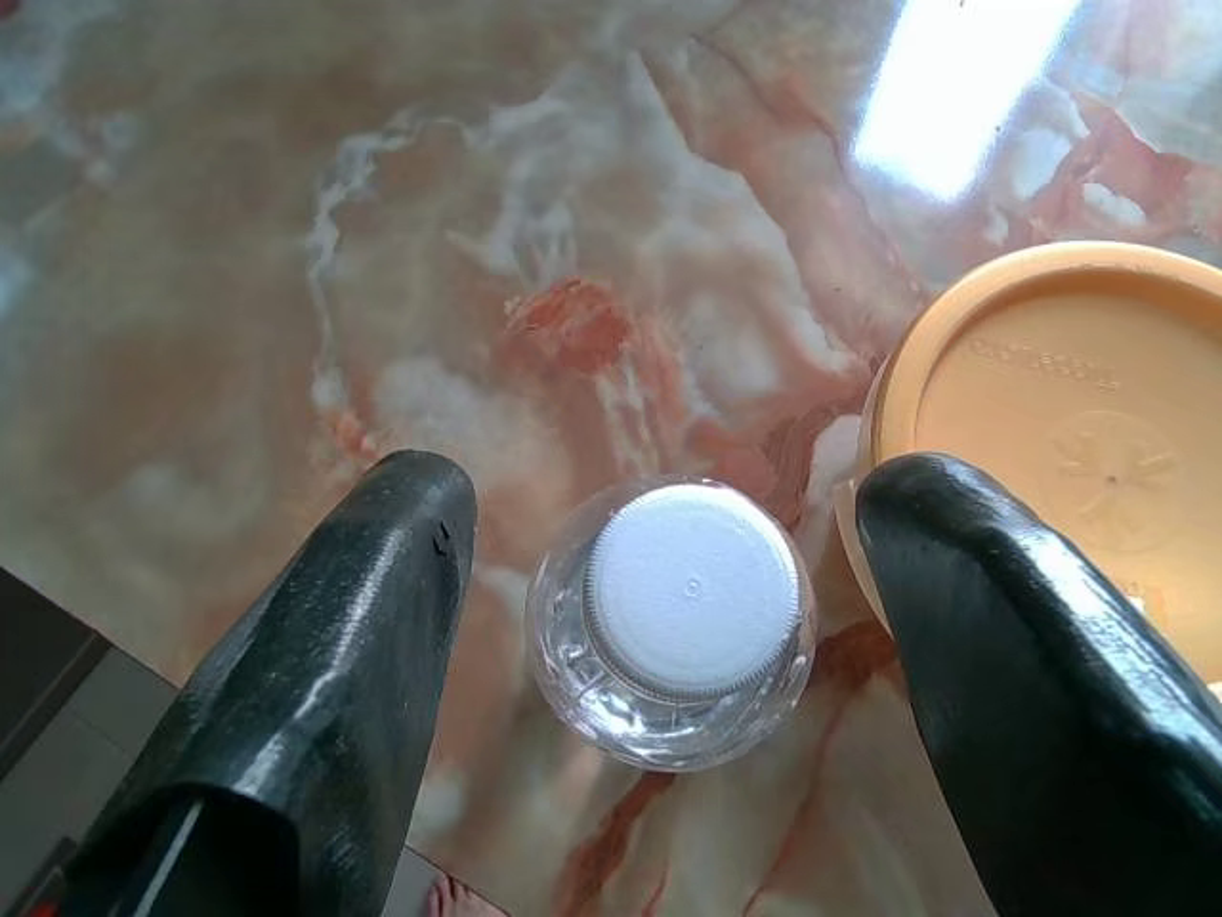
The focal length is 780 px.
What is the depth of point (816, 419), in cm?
24.4
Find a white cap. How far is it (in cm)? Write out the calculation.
Position in the image: (694, 587)
Edge pixels: (695, 484), (695, 698)
Span in pixels = 698 - 484 = 214 px
Actual span ≈ 2.7 cm
Distance = focal length × actual span / span in pixels = 780 × 2.7 / 214 = 9.8 cm
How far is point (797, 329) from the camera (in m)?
0.252
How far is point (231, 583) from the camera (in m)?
0.226
